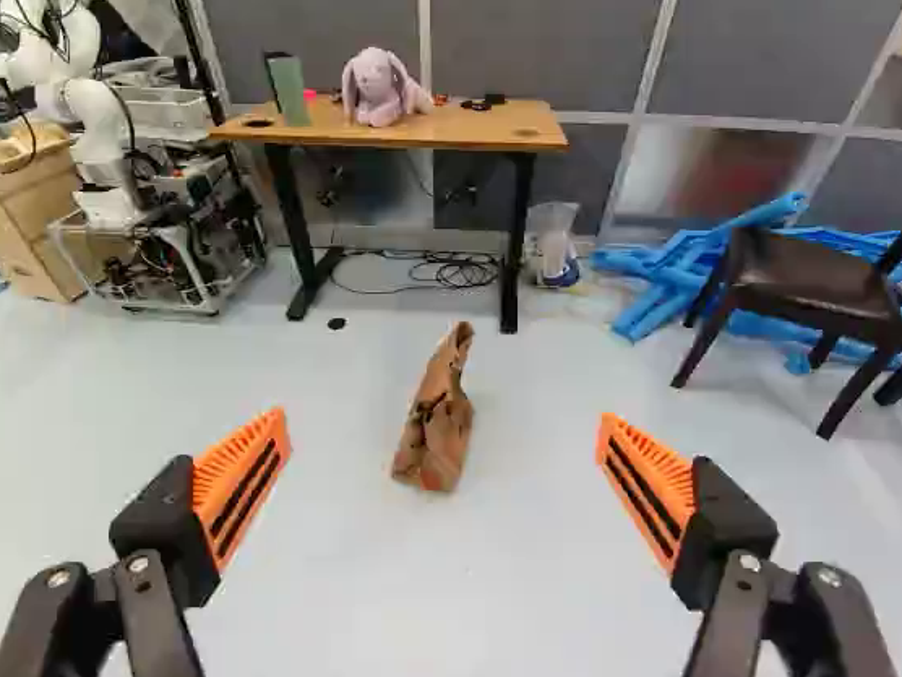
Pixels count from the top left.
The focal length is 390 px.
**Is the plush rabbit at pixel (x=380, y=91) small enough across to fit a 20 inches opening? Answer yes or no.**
yes

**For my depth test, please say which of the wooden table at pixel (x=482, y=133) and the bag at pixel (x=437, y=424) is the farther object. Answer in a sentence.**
When the wooden table at pixel (x=482, y=133) and the bag at pixel (x=437, y=424) are compared by camera distance, the farther is the wooden table.

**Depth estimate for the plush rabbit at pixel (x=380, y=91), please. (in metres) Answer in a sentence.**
The plush rabbit at pixel (x=380, y=91) sits 1.15 metres from the camera.

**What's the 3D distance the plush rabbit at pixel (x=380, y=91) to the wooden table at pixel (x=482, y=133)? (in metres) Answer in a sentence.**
In the real scene, the plush rabbit at pixel (x=380, y=91) and the wooden table at pixel (x=482, y=133) are separated by 0.33 metres, point to point.

